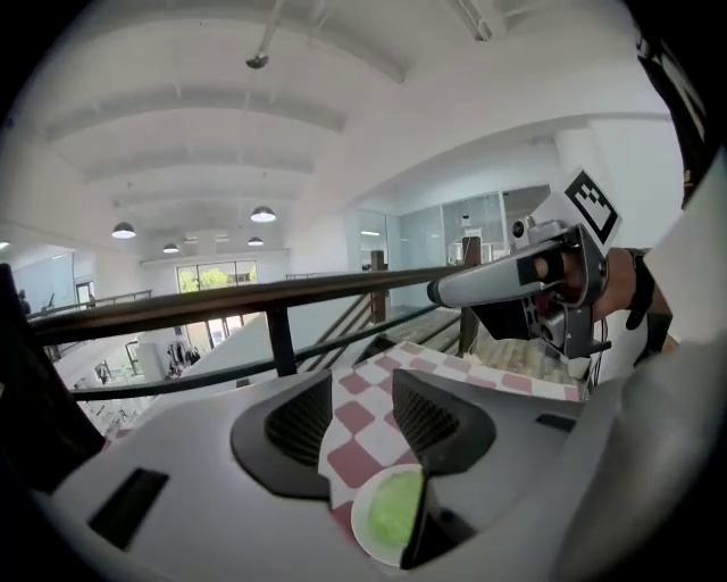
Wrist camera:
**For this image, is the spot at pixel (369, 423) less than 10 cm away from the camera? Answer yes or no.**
No.

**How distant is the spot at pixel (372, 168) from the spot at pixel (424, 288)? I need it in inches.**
103.7 in.

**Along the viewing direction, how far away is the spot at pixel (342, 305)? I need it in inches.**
87.9 in.

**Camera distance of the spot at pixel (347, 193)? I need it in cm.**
273.4 cm.

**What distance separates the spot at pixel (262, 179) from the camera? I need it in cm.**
337.5 cm.

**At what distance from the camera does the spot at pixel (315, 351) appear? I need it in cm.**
52.5 cm.

